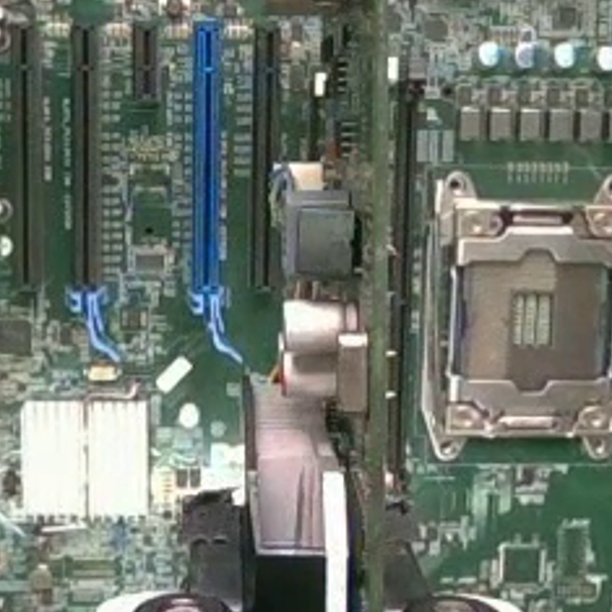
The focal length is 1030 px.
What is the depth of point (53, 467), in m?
0.360
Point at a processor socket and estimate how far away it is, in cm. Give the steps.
Location: (532, 300)
Opposite edges: (526, 435), (532, 204)
Apparent span = sqrt((532 - 526)^2 + (435 - 204)^2) = 231 px
Physical span ≈ 8.3 cm
Distance from the camera = focal length * physical span / apparent span = 1030 * 8.3 / 231 = 37.0 cm
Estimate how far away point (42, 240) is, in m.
0.352
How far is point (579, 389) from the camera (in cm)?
36.5
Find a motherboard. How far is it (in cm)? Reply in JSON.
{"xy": [121, 144], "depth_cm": 35.2}
